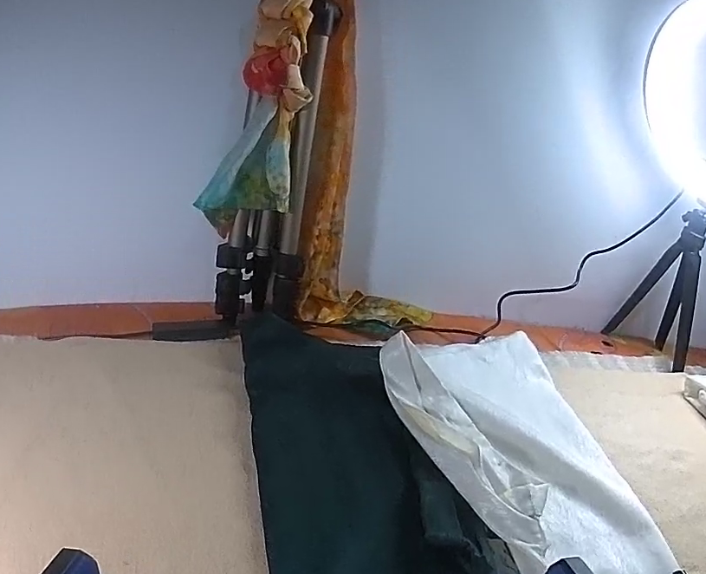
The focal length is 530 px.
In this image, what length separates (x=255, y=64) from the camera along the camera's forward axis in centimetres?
39.3

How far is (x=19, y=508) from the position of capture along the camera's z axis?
0.239 m

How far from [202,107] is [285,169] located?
0.112m

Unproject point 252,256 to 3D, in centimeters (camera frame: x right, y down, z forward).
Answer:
(-9.1, -2.9, 48.2)

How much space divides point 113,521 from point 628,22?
26.37 inches

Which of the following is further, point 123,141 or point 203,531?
point 123,141

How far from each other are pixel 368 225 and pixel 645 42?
0.400 metres

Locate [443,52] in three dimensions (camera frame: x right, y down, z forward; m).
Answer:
(0.091, -0.235, 0.487)

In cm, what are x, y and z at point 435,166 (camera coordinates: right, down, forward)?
(8.4, -12.5, 53.2)

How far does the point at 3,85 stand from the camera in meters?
0.407

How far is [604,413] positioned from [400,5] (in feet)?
1.388

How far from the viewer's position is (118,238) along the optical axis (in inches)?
19.43

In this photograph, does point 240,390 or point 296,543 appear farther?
point 240,390

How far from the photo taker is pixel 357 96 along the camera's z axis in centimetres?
49.0

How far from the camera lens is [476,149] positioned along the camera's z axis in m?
0.532

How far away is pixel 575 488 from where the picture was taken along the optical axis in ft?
1.077

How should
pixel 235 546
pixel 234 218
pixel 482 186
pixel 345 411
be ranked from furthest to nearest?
1. pixel 482 186
2. pixel 234 218
3. pixel 345 411
4. pixel 235 546

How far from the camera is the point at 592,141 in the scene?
21.49 inches

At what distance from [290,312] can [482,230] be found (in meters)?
0.229

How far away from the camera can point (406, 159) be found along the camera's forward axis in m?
0.525

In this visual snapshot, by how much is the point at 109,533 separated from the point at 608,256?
0.604 meters

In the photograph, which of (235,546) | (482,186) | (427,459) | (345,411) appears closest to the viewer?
(235,546)

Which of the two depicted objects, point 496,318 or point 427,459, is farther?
point 496,318
